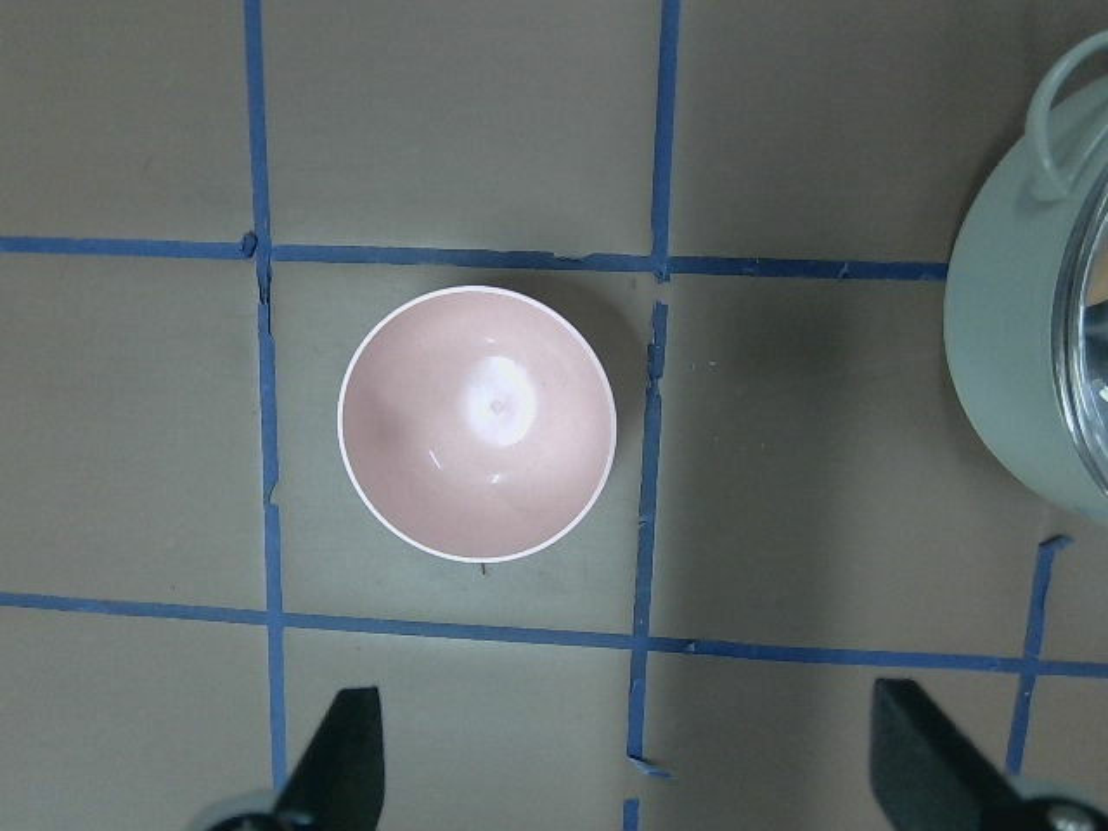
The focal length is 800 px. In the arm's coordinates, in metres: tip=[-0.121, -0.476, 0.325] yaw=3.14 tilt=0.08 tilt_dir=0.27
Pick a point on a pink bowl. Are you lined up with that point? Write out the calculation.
Pink bowl: at (478, 407)
Going straight down, the gripper lands at: (623, 439)
Offset right in the picture: about -0.087 m
Offset up in the picture: about 0.022 m
Picture right, in the arm's axes = (cos(yaw), sin(yaw)) = (cos(3.14), sin(3.14)) = (-1.000, 0.002)
Picture up, in the arm's axes = (-sin(yaw), cos(yaw)) = (-0.002, -1.000)
Move = offset right * picture right + offset up * picture up = -0.087 * (-1.000, 0.002) + 0.022 * (-0.002, -1.000) = (0.087, -0.022) m
Target = tip + move = (-0.121, -0.476) + (0.087, -0.022) = (-0.034, -0.498) m
Distance to move = sqrt(0.087^2 + (-0.022)^2) = 0.090 m
Lined up (within 0.02 m)? 0.090 >= 0.02, so no
